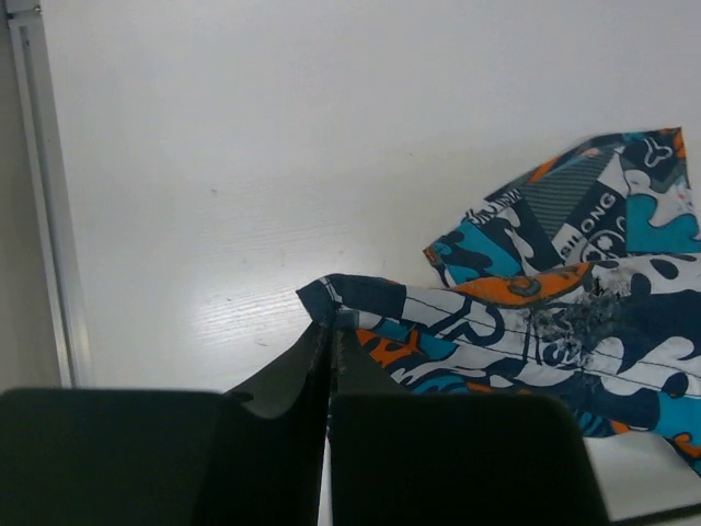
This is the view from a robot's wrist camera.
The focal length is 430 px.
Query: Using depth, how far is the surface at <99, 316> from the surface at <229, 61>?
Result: 30.9 centimeters
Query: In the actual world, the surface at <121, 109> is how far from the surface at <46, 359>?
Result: 27.9 centimeters
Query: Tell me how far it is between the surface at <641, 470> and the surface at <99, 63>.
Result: 73.3 centimeters
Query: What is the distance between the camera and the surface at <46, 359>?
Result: 43.8 centimeters
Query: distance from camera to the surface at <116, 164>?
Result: 45.9 centimeters
